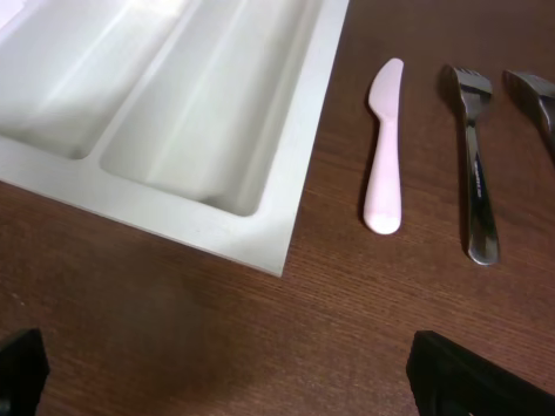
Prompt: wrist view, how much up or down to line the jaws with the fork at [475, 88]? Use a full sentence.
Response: Aligning the fingers with the fork at [475, 88], as seen in the wrist camera, takes a vertical move of 36 mm up.

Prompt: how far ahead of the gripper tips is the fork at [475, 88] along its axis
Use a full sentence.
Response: Along the gripper's pointing direction, the fork at [475, 88] lies ahead of the fingertips by 226 mm.

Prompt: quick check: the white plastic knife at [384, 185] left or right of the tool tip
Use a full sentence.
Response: To center on the white plastic knife, the arm must translate right.

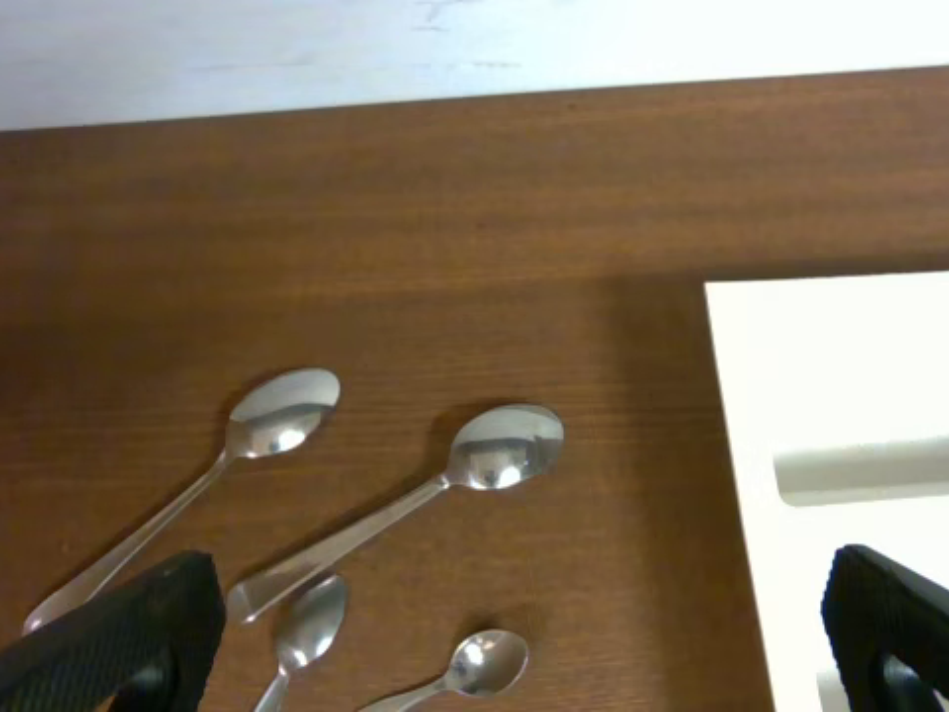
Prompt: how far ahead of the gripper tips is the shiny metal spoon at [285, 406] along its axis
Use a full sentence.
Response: Along the gripper's pointing direction, the shiny metal spoon at [285, 406] lies ahead of the fingertips by 227 mm.

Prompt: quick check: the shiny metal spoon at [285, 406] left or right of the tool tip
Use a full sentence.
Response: To center on the shiny metal spoon at [285, 406], the arm must translate left.

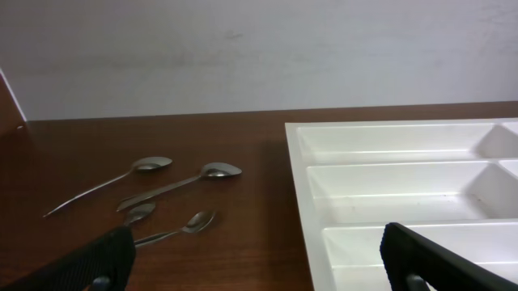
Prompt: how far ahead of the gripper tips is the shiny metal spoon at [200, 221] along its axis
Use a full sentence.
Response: Along the gripper's pointing direction, the shiny metal spoon at [200, 221] lies ahead of the fingertips by 180 mm.

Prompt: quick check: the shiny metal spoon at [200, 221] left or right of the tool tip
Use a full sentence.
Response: To center on the shiny metal spoon at [200, 221], the arm must translate left.

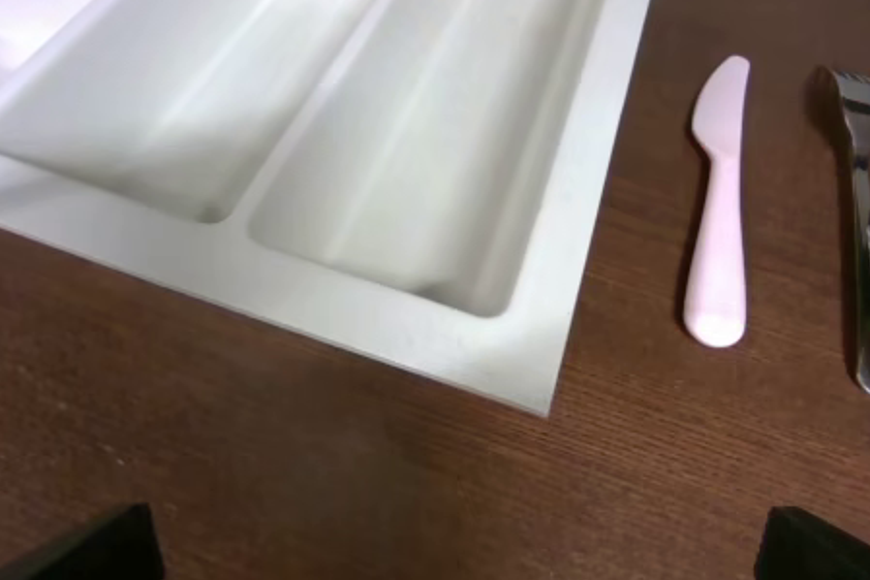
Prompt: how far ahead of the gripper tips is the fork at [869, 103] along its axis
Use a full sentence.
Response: Along the gripper's pointing direction, the fork at [869, 103] lies ahead of the fingertips by 228 mm.

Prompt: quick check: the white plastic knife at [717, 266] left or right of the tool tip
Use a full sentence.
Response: To center on the white plastic knife, the arm must translate right.

